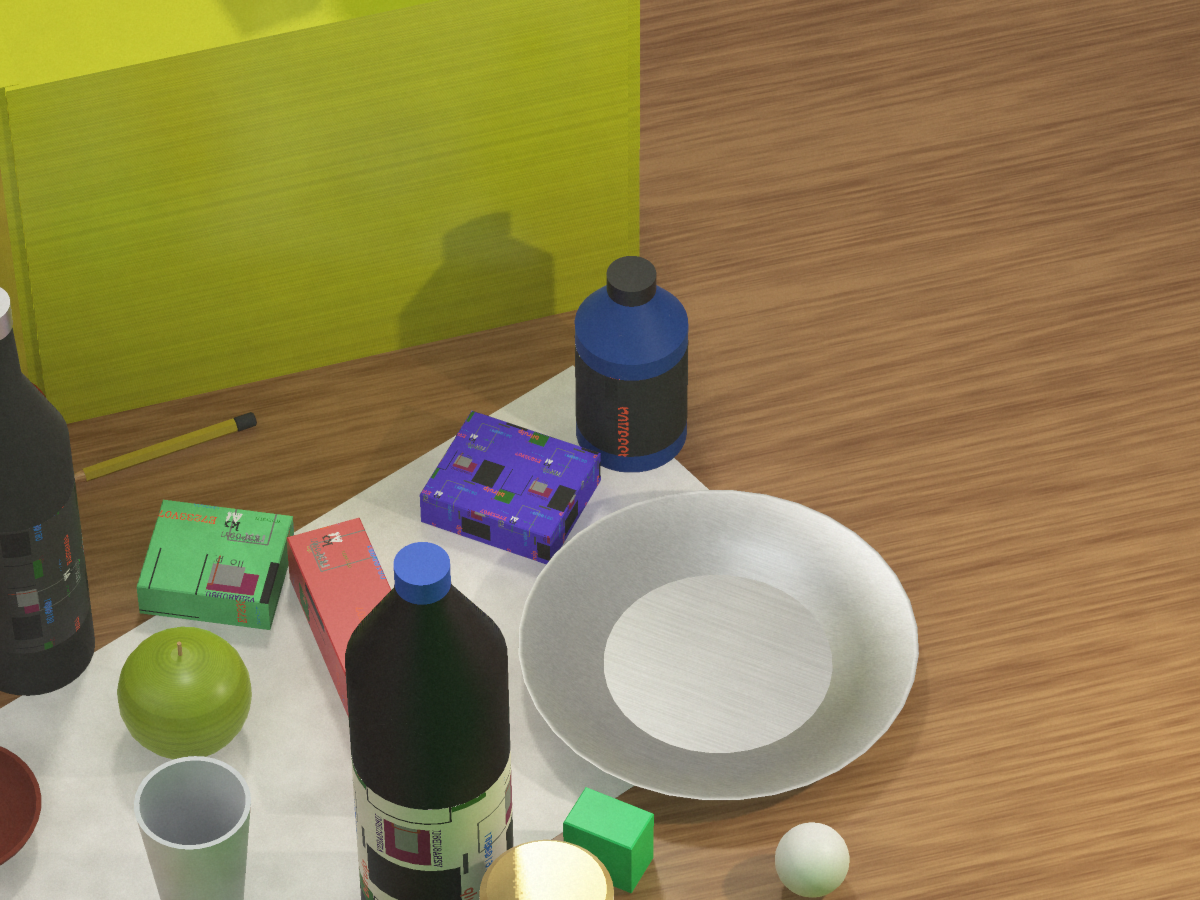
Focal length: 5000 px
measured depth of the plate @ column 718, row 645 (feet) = 9.8
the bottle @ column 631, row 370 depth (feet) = 9.9
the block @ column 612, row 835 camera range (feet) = 9.4
